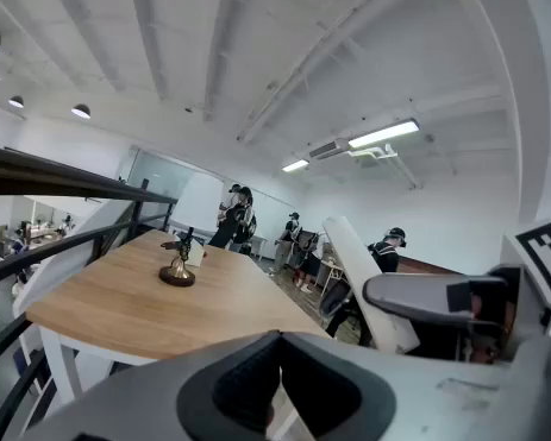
(1) How do the surface at (373, 203) and the table located at (130, 303) compare, which is closer to the camera?
Solution: The table located at (130, 303)
(2) depth of the surface at (407, 191)
Solution: 10.4 feet
(3) What's the camera's distance to the surface at (173, 276)?
Solution: 1.7 feet
(4) What's the distance from my viewpoint to the surface at (336, 158)?
Solution: 13.5 feet
(5) How far does the surface at (421, 240) sit from the surface at (407, 191)?
Solution: 3.5 feet
(6) Say the depth of the surface at (335, 106).
Solution: 9.6 feet
